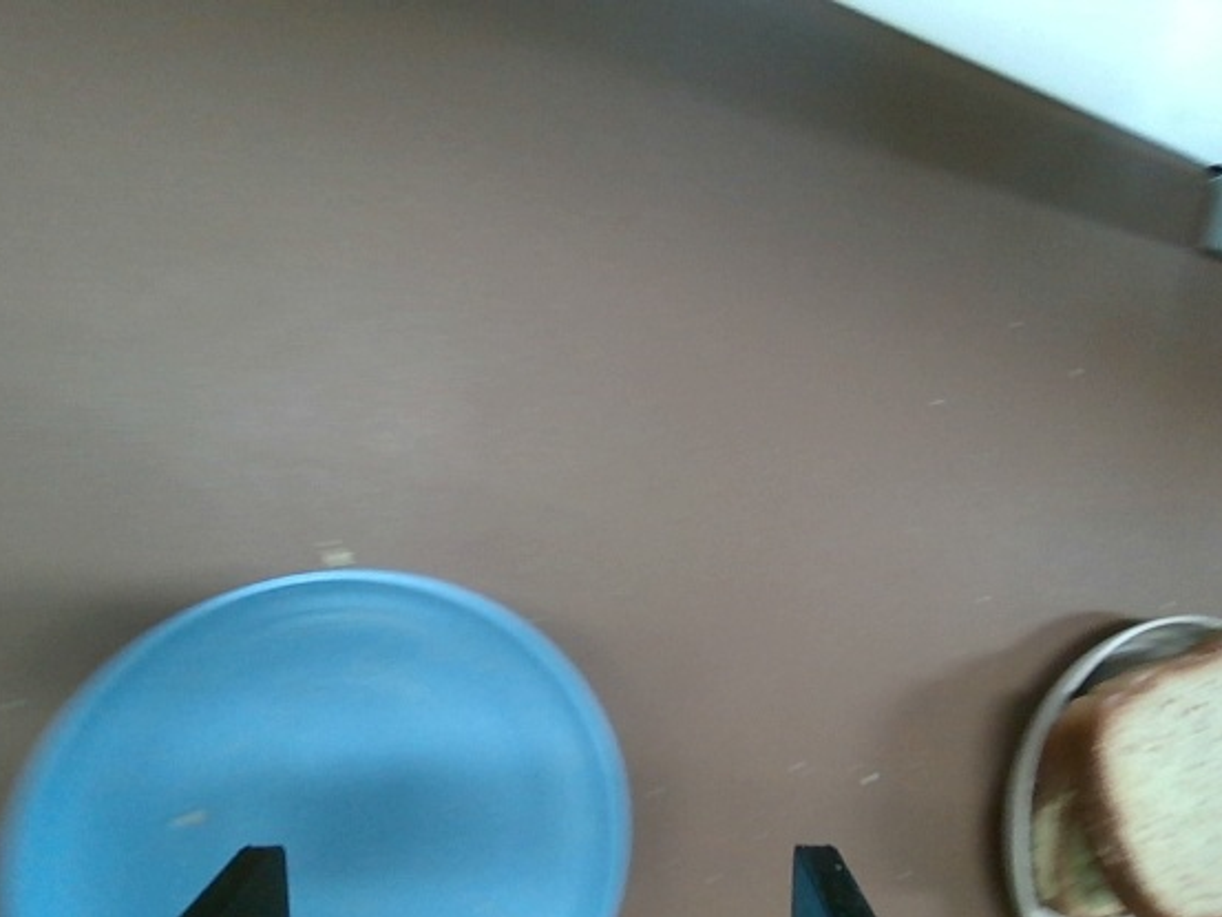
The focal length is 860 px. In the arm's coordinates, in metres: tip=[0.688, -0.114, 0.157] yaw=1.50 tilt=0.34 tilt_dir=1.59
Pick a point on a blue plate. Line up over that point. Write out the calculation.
Blue plate: pixel (376, 723)
Going straight down, the gripper lands at: (429, 689)
Error right in the image ≈ -0.019 m
Error up in the image ≈ -0.010 m
Image right, in the arm's axes = (cos(yaw), sin(yaw)) = (cos(1.50), sin(1.50)) = (0.071, 0.997)
Image up, in the arm's axes = (-sin(yaw), cos(yaw)) = (-0.997, 0.071)
Move = error right · image right + error up · image up = -0.019 · (0.071, 0.997) + (-0.010) · (-0.997, 0.071) = (0.009, -0.020) m
New position = tip + move = (0.688, -0.114) + (0.009, -0.020) = (0.697, -0.134) m
Distance to move = √(0.009² + (-0.020)²) = 0.022 m
Already lined up (within 0.02 m)? 0.022 ≥ 0.02, so no
